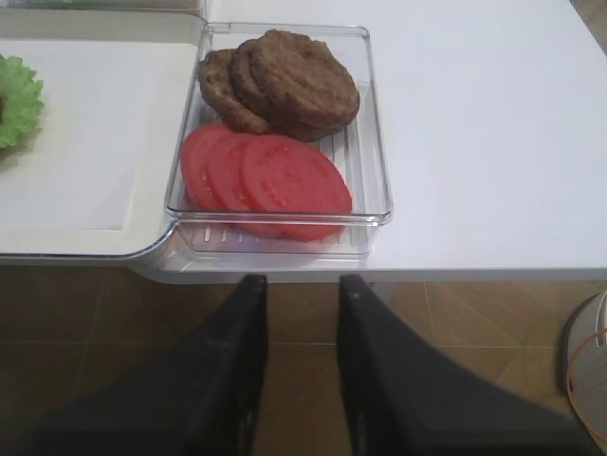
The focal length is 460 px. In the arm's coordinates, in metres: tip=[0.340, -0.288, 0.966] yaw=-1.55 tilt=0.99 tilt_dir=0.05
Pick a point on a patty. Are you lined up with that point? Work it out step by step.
Patty: pixel (213, 71)
Spot straight below the gripper: (314, 425)
Error right in the image ≈ -0.068 m
Error up in the image ≈ 0.220 m
Image right, in the arm's axes = (cos(yaw), sin(yaw)) = (cos(-1.55), sin(-1.55)) = (0.021, -1.000)
Image up, in the arm's axes = (-sin(yaw), cos(yaw)) = (1.000, 0.021)
Move = error right × image right + error up × image up = -0.068 × (0.021, -1.000) + 0.220 × (1.000, 0.021) = (0.219, 0.073) m
New position = tip + move = (0.340, -0.288) + (0.219, 0.073) = (0.559, -0.215) m
Distance to move = √(0.219² + 0.073²) = 0.231 m
Lined up (within 0.02 m)? 0.231 ≥ 0.02, so no
